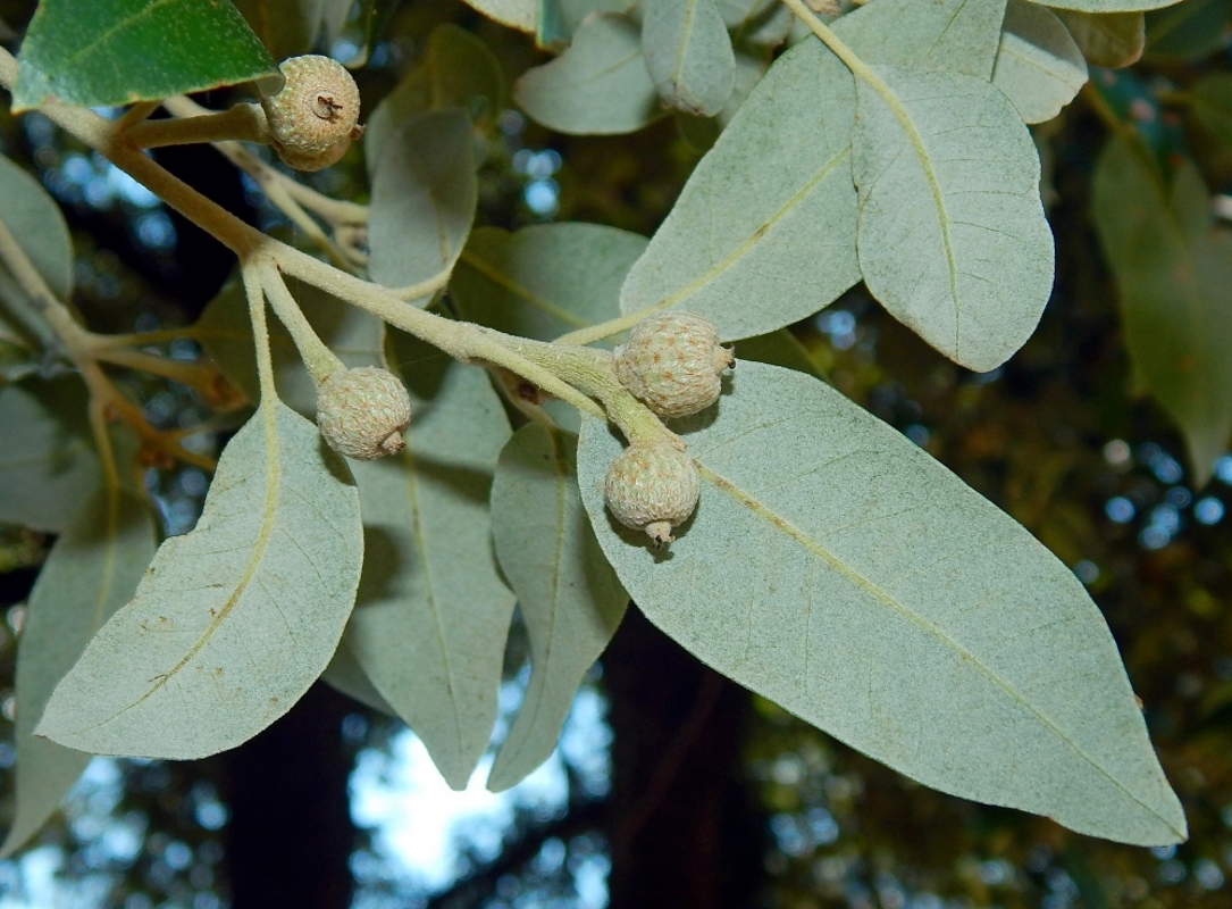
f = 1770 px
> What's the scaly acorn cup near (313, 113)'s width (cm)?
Best guess: 0.9 centimeters.
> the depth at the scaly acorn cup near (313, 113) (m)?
That's 0.171 meters.
